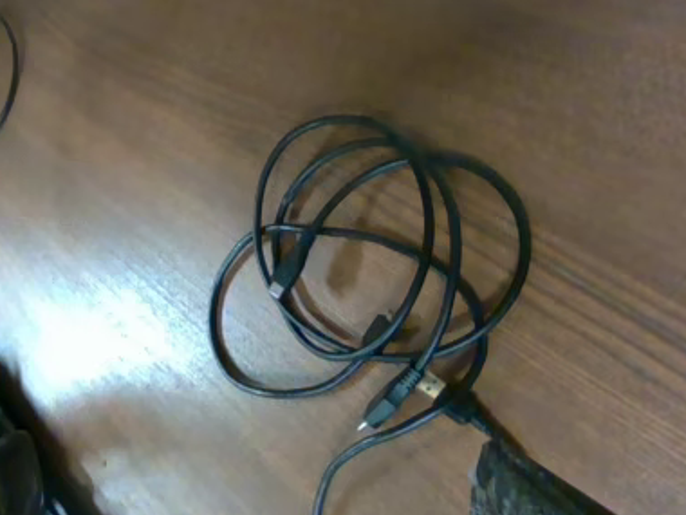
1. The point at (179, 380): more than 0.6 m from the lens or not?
No.
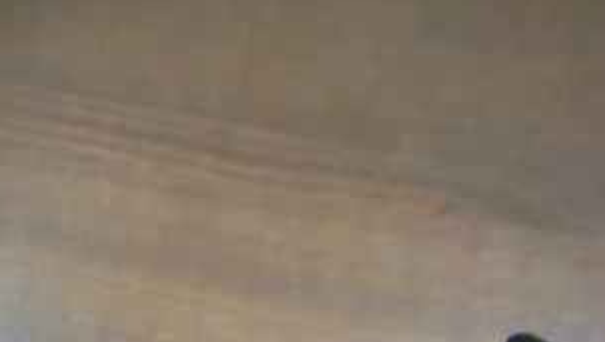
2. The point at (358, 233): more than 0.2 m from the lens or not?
Yes.
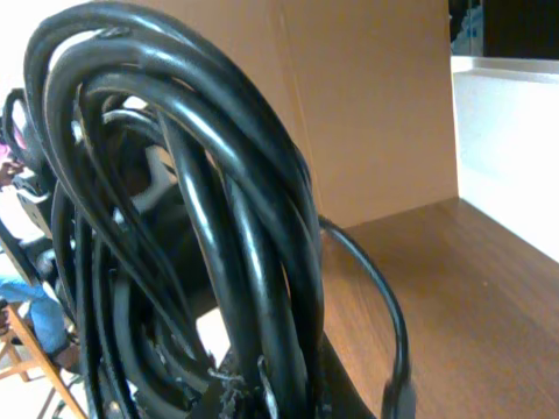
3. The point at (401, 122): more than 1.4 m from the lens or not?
No.
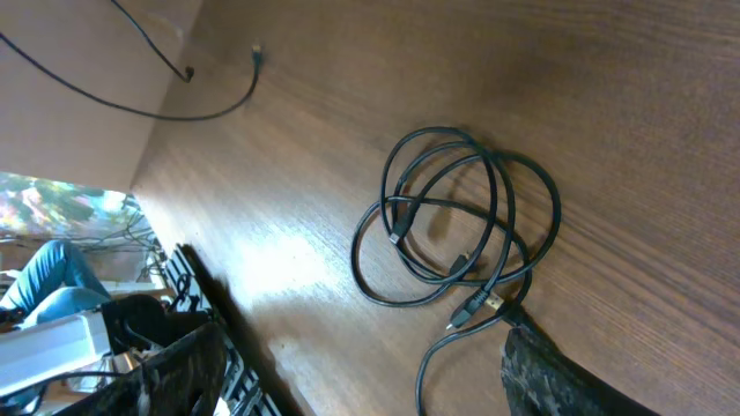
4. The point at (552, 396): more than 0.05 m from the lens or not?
Yes.
